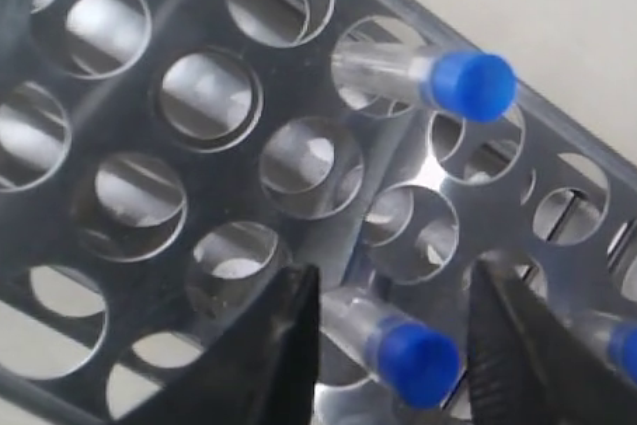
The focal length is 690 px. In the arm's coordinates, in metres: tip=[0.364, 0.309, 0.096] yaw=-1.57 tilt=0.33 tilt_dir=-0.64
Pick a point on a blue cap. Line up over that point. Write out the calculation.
Blue cap: pixel (469, 84)
Where the gripper would land: (368, 262)
Offset right in the image ≈ 0.010 m
Offset up in the image ≈ 0.040 m
Image right, in the arm's axes = (cos(yaw), sin(yaw)) = (cos(-1.57), sin(-1.57)) = (0.001, -1.000)
Image up, in the arm's axes = (-sin(yaw), cos(yaw)) = (1.000, 0.001)
Move = offset right * image right + offset up * image up = 0.010 * (0.001, -1.000) + 0.040 * (1.000, 0.001) = (0.040, -0.010) m
New position = tip + move = (0.364, 0.309) + (0.040, -0.010) = (0.404, 0.299) m
Length of the move = sqrt(0.040^2 + (-0.010)^2) = 0.041 m
Lined up before moving (within 0.02 m)? 0.041 >= 0.02, so no
